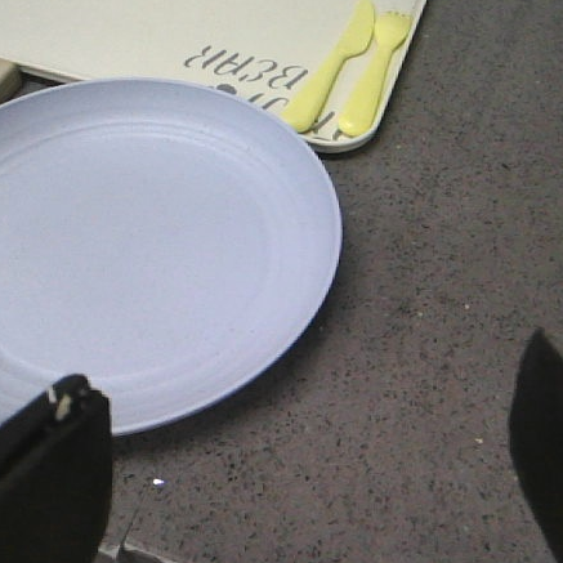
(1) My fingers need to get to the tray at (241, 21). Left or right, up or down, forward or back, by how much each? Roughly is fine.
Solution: Left 5 cm, up 6 cm and forward 41 cm.
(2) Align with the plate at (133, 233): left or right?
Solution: Left.
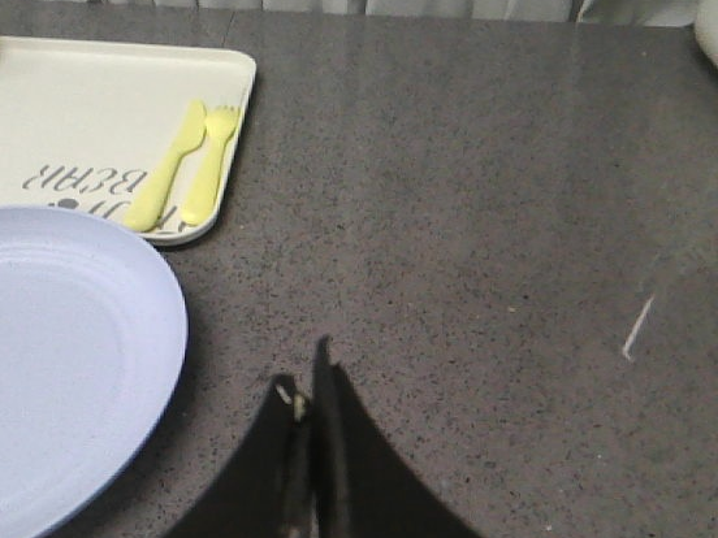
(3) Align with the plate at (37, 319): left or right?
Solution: Left.
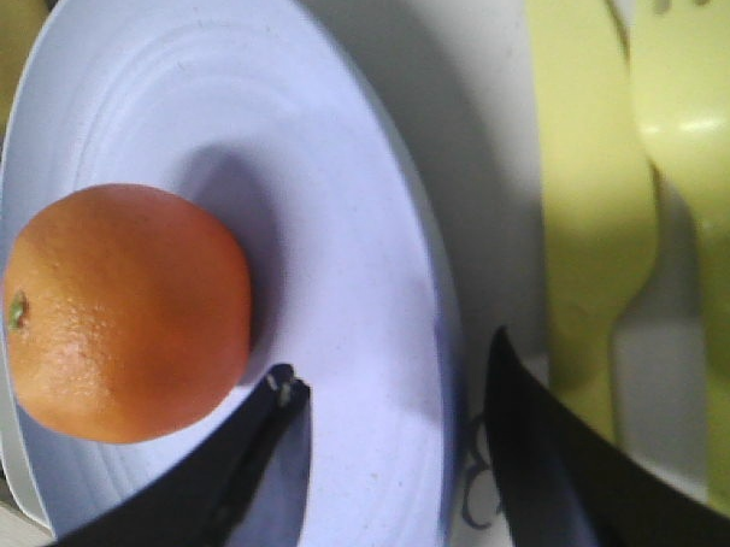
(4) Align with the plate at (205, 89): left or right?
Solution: Left.
